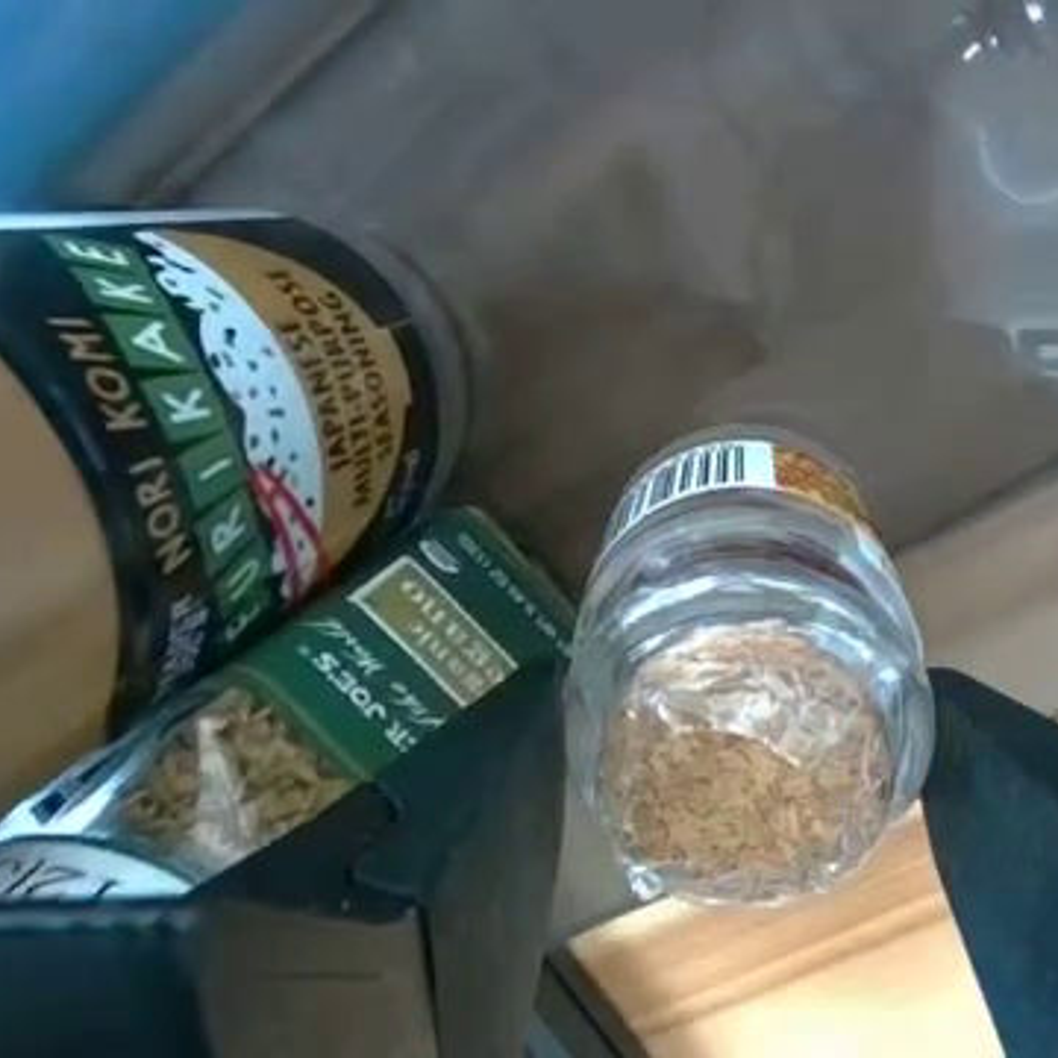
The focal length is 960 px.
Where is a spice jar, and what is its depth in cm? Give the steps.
Position in the image: (747, 677)
Edges: (571, 664), (921, 664)
Size in the image = 921 - 571 = 350 px
Physical size ≈ 3.5 cm
Depth = focal length × physical size / size in the image = 960 × 3.5 / 350 = 9.6 cm
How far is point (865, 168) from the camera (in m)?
0.141
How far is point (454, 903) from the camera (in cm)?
6.5
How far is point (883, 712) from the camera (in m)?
0.090
